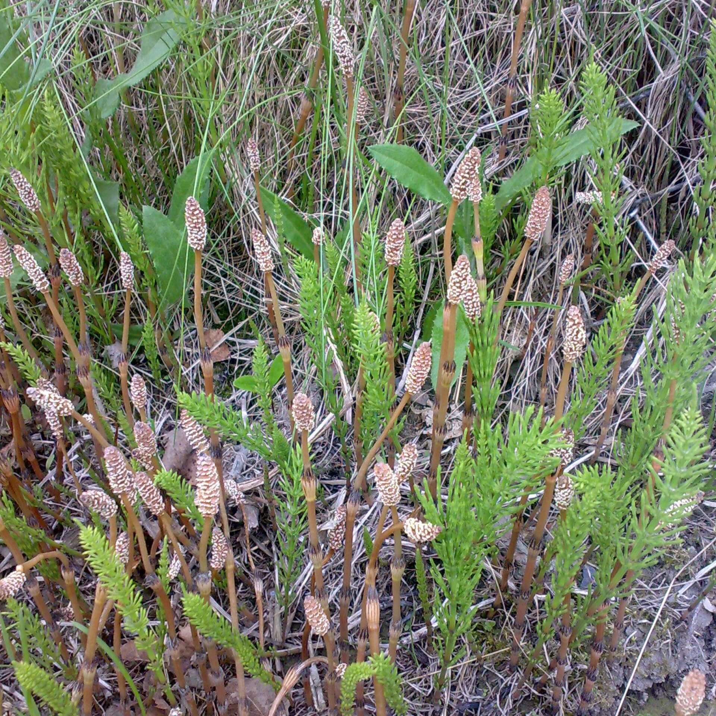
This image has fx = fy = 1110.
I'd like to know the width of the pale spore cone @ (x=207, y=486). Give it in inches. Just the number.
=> 0.4
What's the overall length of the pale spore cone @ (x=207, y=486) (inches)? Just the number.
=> 1.0
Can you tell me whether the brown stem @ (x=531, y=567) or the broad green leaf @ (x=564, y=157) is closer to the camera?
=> brown stem
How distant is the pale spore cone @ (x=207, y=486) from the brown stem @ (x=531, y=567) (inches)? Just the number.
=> 6.4
